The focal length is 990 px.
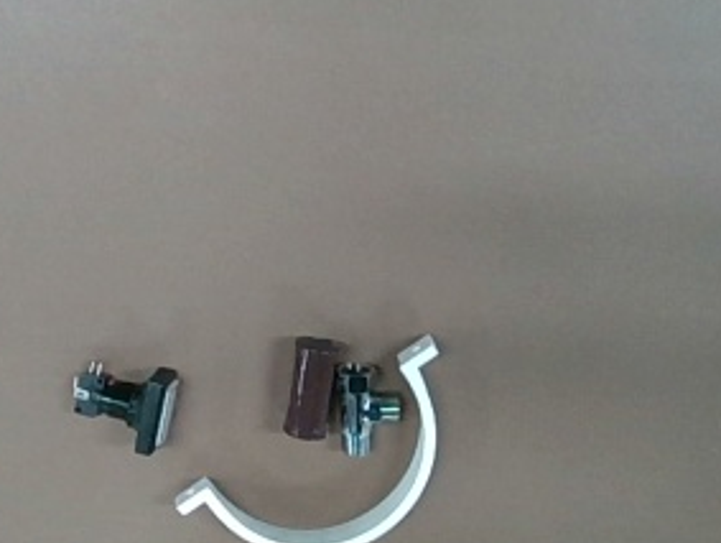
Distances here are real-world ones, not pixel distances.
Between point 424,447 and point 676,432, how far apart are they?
169 mm

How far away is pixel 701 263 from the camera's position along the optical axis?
66.5cm

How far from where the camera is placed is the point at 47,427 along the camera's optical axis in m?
0.64

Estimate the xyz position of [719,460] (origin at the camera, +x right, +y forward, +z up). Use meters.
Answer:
(0.233, 0.695, -0.124)

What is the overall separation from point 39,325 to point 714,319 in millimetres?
436

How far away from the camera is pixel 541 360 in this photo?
66.6 cm

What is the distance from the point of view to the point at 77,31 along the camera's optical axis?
0.59 meters

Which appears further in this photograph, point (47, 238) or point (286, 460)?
point (286, 460)

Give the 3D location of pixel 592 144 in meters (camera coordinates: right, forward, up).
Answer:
(0.142, 0.640, 0.080)

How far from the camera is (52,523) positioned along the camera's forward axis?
25.73 inches

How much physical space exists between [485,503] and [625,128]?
0.26 metres

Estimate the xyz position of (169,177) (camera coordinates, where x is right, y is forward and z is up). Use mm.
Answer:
(-121, 614, 60)

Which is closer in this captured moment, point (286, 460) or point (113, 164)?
point (113, 164)

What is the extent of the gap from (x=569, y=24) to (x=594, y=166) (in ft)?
0.29

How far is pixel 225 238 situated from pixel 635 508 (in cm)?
32.8

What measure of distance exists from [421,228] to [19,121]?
0.26m

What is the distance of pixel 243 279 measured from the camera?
0.63 m

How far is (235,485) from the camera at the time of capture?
2.172 ft

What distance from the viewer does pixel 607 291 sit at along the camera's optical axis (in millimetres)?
662

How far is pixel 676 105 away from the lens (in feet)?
2.10
